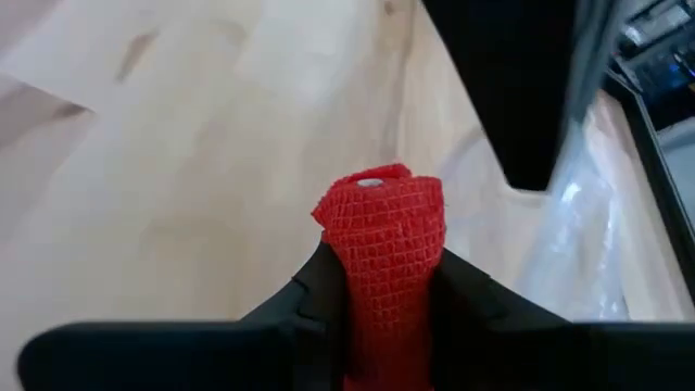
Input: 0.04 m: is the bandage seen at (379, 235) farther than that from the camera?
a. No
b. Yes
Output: b
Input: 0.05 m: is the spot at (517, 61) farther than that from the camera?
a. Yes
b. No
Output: a
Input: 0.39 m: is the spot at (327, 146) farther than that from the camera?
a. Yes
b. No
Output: b
